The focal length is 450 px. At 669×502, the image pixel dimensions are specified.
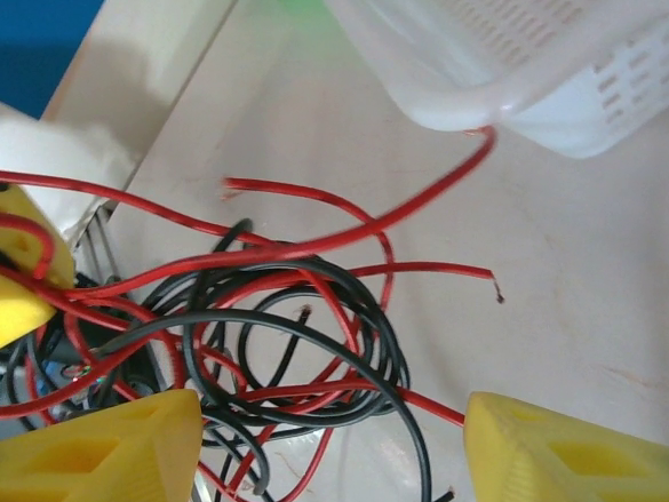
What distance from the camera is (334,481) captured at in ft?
0.782

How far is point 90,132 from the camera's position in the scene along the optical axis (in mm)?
656

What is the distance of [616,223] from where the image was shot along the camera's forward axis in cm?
19.1

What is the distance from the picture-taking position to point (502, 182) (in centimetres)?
23.5

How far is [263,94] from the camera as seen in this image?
458mm

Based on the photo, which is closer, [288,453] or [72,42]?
[288,453]

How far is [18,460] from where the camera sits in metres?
0.064

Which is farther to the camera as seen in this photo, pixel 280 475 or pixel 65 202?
pixel 65 202

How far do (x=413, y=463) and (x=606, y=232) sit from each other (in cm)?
13.6

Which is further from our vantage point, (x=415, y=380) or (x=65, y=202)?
(x=65, y=202)

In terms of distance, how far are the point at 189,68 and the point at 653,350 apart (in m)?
0.705

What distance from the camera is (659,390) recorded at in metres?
0.161

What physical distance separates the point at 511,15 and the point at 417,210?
0.127m

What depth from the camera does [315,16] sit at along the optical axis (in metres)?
0.445

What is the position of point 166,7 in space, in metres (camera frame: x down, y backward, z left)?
(-0.351, -0.638, 0.242)

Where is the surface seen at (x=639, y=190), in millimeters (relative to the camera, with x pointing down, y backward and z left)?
(-25, -189, -128)

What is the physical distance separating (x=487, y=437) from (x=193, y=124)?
0.557 meters

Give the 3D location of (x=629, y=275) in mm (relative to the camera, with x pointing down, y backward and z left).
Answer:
(10, -181, -118)

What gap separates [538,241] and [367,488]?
14.7 centimetres

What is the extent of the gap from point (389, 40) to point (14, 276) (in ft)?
0.493

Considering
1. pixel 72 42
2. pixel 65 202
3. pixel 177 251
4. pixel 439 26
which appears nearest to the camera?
pixel 439 26

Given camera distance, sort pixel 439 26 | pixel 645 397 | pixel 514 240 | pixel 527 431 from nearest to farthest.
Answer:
pixel 527 431 < pixel 645 397 < pixel 514 240 < pixel 439 26

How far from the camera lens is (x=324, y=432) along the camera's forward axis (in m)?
0.251
